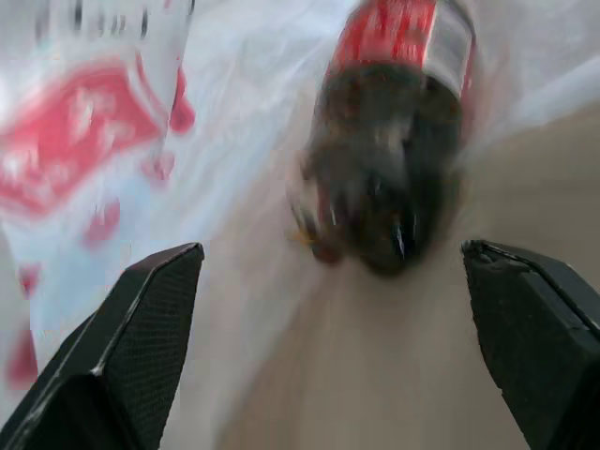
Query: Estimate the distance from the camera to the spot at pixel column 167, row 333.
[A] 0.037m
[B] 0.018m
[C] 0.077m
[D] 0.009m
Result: C
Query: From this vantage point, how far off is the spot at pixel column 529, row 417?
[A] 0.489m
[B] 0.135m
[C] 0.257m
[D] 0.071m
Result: D
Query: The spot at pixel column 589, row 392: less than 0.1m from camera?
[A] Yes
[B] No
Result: A
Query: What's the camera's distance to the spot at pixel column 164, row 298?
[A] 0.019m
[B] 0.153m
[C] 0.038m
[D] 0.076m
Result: D
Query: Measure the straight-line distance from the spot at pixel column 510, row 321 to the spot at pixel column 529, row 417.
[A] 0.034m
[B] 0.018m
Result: B
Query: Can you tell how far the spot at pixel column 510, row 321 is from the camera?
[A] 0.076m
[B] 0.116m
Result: A
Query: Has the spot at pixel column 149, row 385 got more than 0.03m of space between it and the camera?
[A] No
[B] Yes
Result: B
